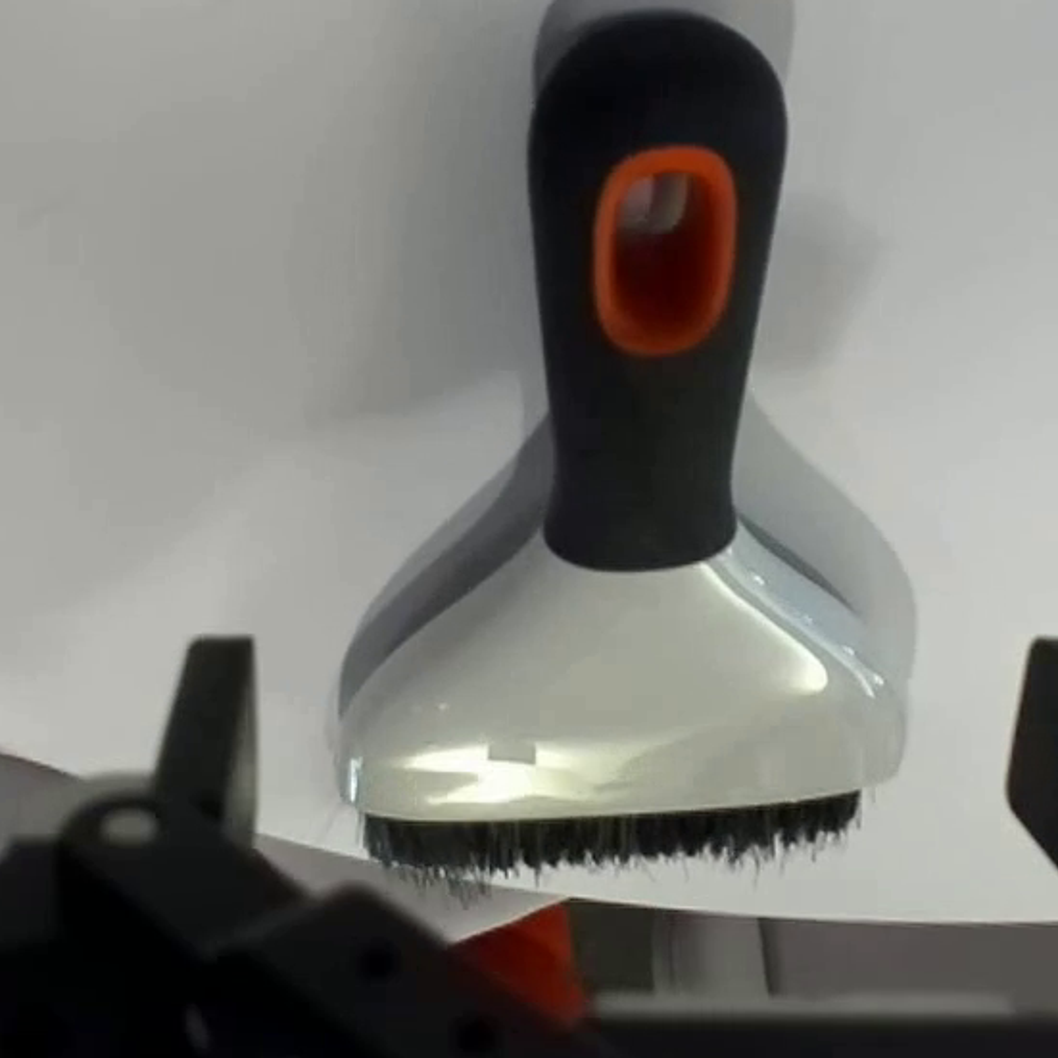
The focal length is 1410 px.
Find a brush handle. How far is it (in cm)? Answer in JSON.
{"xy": [657, 129], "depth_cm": 19.5}
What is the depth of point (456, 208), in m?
0.237
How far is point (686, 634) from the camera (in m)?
0.288
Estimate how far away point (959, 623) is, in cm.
35.0
